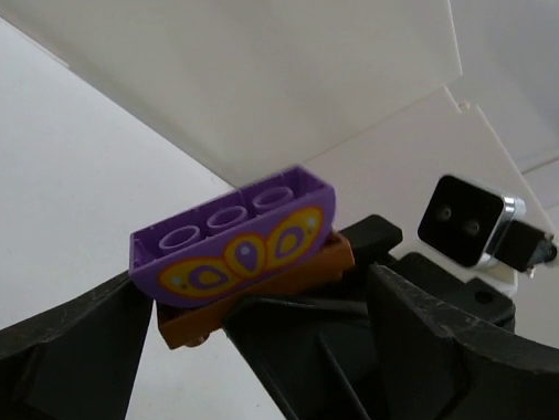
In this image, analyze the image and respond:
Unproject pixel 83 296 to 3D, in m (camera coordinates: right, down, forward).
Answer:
(-0.051, 0.023, 0.111)

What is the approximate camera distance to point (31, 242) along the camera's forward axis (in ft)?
1.37

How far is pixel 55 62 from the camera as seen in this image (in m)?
0.59

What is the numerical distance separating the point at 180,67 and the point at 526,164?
3.986ft

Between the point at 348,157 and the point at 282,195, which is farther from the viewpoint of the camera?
the point at 348,157

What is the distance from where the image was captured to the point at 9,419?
0.07 metres

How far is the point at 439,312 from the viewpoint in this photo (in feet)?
0.32

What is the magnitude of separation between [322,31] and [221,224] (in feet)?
2.24

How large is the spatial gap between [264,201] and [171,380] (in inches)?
17.66

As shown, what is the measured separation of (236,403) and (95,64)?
1.797ft

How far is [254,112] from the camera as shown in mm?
854

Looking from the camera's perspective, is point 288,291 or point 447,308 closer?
point 447,308

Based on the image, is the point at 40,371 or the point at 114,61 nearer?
the point at 40,371

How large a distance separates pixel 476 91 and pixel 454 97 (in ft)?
0.19

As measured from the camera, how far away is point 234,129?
2.892ft

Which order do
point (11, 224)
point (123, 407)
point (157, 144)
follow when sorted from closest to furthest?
point (123, 407) → point (11, 224) → point (157, 144)

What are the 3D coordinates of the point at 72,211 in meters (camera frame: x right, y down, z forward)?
(-0.236, 0.002, 0.487)

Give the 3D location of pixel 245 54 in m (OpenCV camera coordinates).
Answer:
(-0.056, -0.258, 0.728)

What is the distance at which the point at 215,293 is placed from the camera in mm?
128

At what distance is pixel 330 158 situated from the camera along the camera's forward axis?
1031 millimetres

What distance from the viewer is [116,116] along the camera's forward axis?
674 millimetres

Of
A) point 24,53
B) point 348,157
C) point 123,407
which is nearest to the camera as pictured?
point 123,407

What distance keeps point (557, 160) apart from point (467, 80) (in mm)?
692
